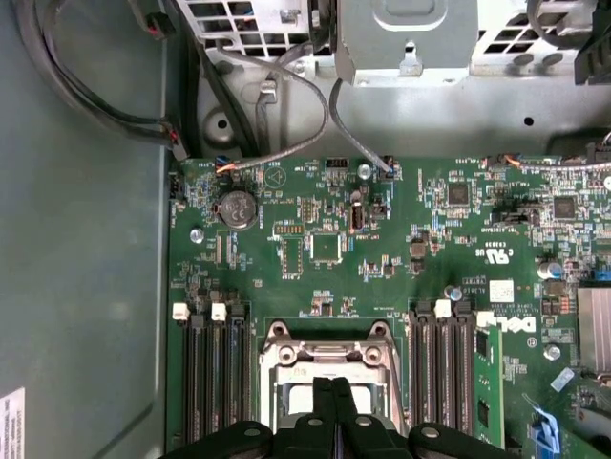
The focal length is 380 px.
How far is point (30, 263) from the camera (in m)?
0.115
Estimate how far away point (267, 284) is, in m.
0.211
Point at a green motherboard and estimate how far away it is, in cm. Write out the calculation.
Position in the image: (472, 253)
Edges: (169, 303), (578, 308)
Span in the image = sqrt((578 - 169)^2 + (308 - 303)^2) = 409 px
True span: about 22.6 cm
Distance from the camera = focal length * true span / span in the image = 380 * 22.6 / 409 = 21.0 cm
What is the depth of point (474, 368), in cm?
19.8
